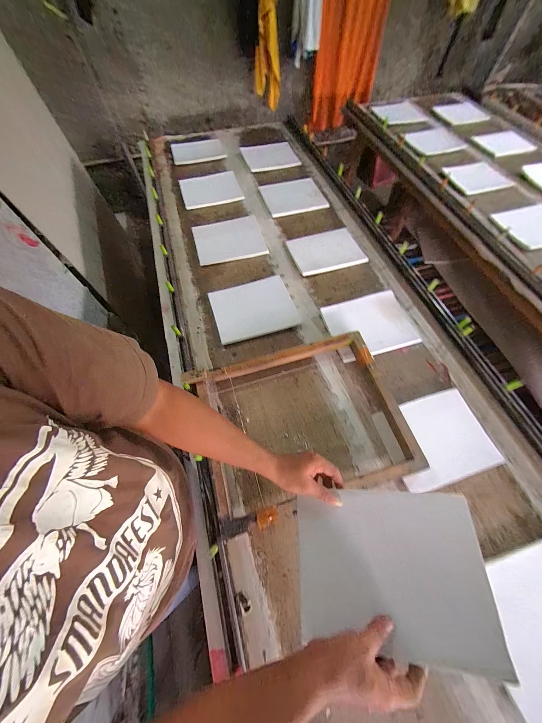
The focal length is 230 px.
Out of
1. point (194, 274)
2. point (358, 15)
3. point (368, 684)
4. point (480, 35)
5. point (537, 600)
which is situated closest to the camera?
point (368, 684)

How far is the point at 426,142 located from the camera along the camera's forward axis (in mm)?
1226

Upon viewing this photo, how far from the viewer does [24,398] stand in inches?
8.26

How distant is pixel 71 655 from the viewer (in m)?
0.194

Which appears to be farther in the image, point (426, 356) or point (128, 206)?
point (128, 206)

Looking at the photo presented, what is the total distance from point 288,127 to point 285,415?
5.007 ft

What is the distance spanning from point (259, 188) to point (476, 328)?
38.44 inches

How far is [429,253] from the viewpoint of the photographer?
4.320 ft

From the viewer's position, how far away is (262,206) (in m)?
1.058

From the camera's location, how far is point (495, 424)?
630 millimetres

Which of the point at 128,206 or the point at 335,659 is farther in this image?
the point at 128,206

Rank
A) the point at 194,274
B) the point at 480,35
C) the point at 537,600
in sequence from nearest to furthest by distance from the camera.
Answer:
the point at 537,600 < the point at 194,274 < the point at 480,35

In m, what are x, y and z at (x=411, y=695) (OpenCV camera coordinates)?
(0.175, 0.416, 0.293)

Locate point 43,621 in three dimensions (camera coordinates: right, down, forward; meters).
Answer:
(-0.180, 0.205, 0.186)

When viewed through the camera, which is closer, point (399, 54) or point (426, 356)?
point (426, 356)

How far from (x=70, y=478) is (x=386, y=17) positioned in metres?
2.452

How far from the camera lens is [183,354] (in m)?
0.712

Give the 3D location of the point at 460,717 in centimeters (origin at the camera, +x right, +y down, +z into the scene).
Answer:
(33.8, 63.3, 41.8)

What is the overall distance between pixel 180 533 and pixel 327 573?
0.262 m

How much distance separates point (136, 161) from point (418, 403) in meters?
2.204

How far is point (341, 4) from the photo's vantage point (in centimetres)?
122.0

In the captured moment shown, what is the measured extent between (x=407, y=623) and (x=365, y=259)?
3.046 ft

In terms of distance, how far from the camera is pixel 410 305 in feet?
2.646
